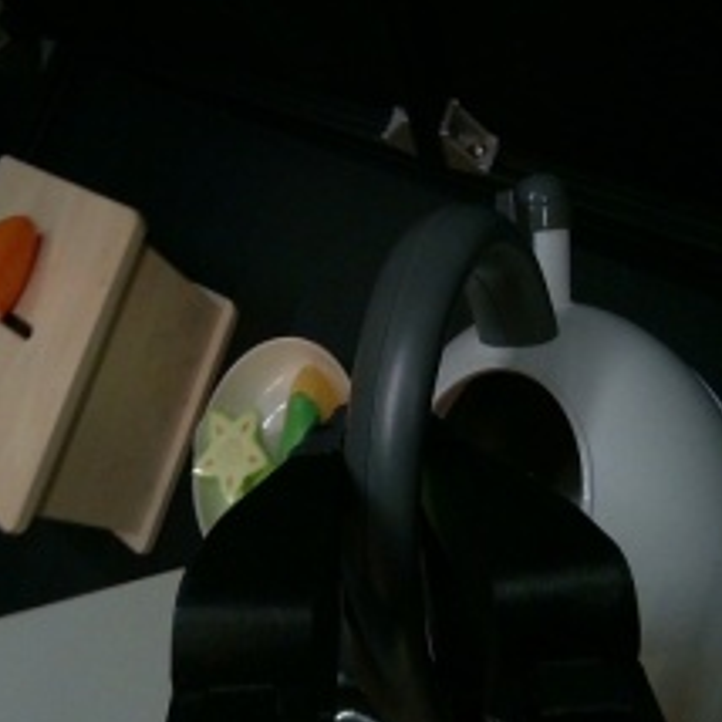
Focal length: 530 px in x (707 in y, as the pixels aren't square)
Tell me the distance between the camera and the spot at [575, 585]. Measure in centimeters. 7.2 cm
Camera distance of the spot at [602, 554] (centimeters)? 7.5 cm
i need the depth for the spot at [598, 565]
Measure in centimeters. 7.4 cm
